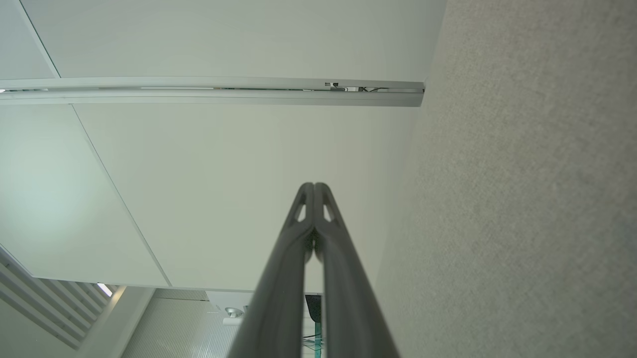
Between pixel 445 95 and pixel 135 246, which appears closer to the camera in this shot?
pixel 445 95

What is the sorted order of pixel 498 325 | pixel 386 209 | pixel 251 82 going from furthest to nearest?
pixel 386 209, pixel 251 82, pixel 498 325

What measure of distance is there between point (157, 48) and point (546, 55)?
77.9 centimetres

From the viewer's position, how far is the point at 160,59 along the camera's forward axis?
2.095ft

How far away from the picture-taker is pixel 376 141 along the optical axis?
73.0 cm

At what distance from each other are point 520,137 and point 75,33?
96.5 centimetres

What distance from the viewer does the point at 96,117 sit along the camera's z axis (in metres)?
0.741

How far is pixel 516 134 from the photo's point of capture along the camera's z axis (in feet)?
0.562

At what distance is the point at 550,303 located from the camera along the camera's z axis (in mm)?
141

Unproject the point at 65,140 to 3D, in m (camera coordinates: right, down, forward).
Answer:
(-0.861, -0.121, 0.801)

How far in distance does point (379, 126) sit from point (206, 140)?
0.532m

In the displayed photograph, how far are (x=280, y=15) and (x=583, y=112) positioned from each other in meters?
0.605

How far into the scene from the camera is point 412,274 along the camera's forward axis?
13.96 inches

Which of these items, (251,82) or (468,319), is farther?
(251,82)

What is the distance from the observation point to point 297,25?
1.890 feet

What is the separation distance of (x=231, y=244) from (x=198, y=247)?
6.33 inches

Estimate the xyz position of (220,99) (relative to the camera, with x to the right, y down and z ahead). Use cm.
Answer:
(-27.1, -21.6, 68.5)

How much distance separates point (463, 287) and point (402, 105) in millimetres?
539

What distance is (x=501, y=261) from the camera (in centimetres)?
18.2

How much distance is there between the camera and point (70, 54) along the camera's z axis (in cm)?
64.0

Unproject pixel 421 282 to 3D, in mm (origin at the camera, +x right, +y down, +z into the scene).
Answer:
(141, 142, 322)

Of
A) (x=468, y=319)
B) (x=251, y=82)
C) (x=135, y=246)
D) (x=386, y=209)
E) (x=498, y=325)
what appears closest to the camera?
(x=498, y=325)

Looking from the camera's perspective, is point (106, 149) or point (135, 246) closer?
point (106, 149)
